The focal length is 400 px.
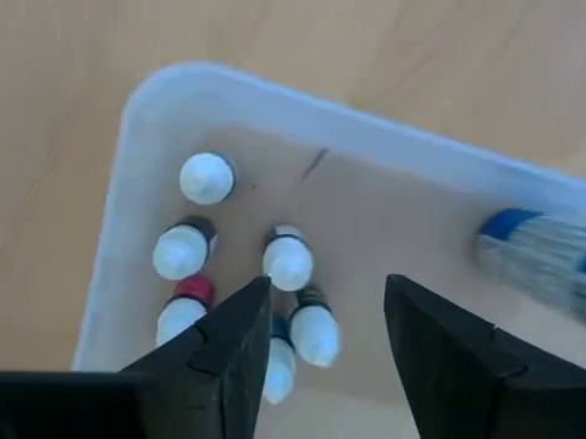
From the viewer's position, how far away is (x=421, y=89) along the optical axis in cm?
17.2

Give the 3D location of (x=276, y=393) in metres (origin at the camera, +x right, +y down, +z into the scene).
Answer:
(-0.006, 0.062, 0.139)

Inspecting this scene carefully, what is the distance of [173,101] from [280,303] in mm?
95

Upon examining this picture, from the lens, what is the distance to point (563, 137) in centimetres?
18.2

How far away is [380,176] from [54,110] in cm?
13.9

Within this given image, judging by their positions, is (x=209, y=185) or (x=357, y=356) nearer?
(x=209, y=185)

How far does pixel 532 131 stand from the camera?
0.180 meters

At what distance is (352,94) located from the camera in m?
0.169

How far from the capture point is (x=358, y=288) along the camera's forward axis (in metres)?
0.182

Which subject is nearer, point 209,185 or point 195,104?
point 209,185

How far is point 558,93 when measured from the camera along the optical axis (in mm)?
178

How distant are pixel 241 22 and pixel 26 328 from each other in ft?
0.530

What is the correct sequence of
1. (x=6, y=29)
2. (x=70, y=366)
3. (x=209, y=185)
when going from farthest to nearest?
(x=70, y=366) > (x=6, y=29) > (x=209, y=185)

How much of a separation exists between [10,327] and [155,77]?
127mm

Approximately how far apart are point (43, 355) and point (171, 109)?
0.124 meters

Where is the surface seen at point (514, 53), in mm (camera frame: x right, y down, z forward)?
(96, -72, 173)

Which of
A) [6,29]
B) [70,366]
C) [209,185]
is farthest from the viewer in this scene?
[70,366]

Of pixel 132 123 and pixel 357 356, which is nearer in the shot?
pixel 132 123

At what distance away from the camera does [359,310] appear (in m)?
0.184

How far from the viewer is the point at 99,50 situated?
0.510ft

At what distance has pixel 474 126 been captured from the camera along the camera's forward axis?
0.177 meters

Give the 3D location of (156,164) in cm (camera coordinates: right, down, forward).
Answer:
(-5.7, -2.3, 16.5)

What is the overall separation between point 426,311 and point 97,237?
0.141 metres
